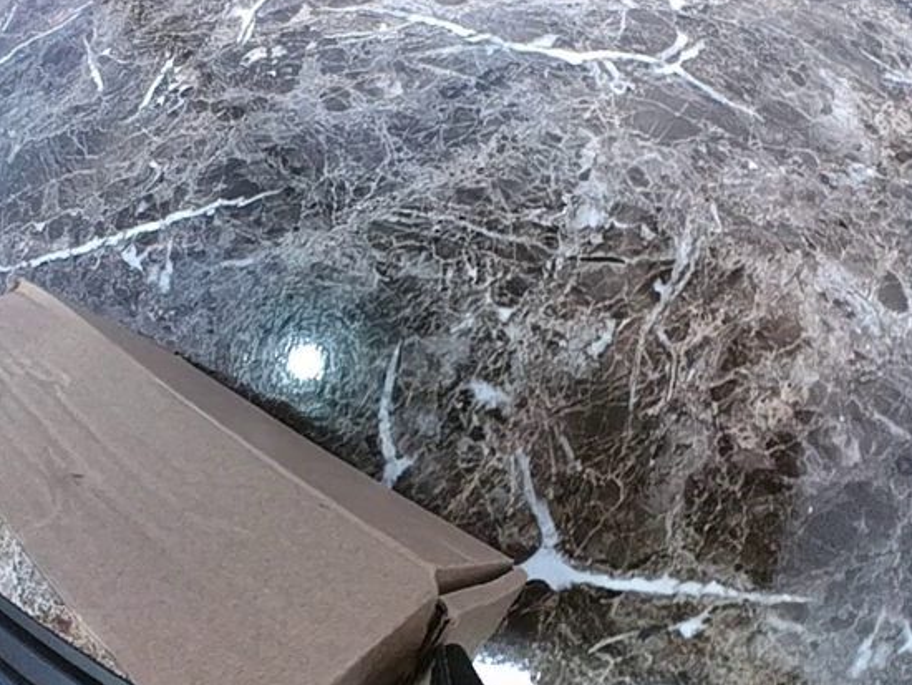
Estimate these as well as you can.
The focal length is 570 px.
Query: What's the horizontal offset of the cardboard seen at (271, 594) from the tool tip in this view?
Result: Left 18 millimeters.
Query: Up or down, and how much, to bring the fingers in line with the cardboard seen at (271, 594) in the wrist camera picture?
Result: Up 18 millimeters.
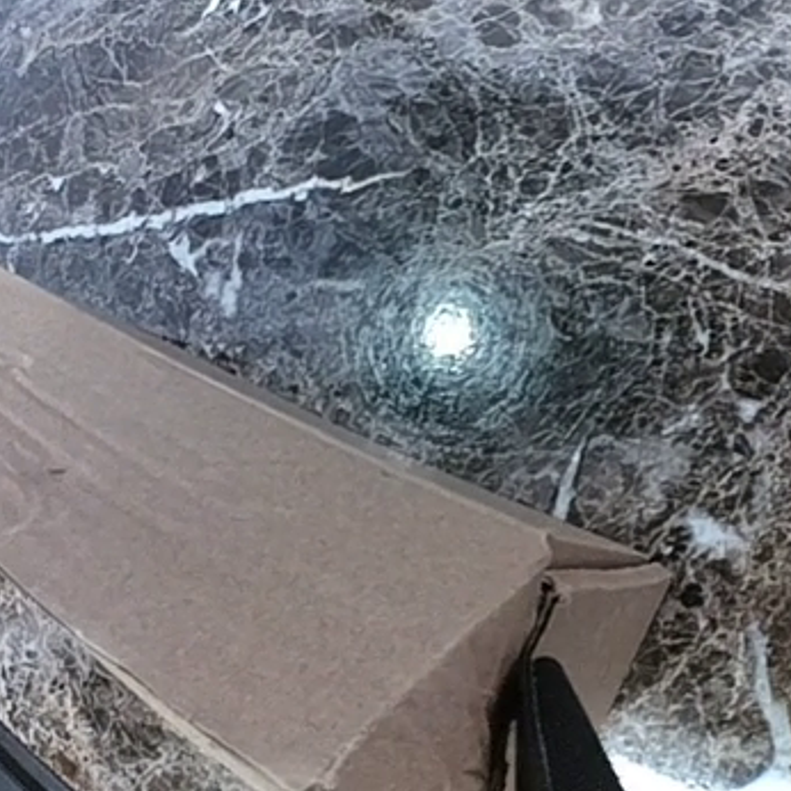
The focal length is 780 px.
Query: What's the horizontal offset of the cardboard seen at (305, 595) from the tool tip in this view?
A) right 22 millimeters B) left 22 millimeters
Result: B
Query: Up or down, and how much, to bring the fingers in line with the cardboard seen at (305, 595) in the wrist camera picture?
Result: Up 12 millimeters.
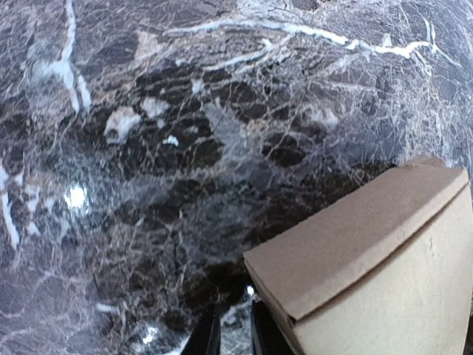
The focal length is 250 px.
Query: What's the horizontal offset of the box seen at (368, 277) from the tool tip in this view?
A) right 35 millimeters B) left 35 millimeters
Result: A
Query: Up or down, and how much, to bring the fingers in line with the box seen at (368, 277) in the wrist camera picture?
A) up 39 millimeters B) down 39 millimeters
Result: A
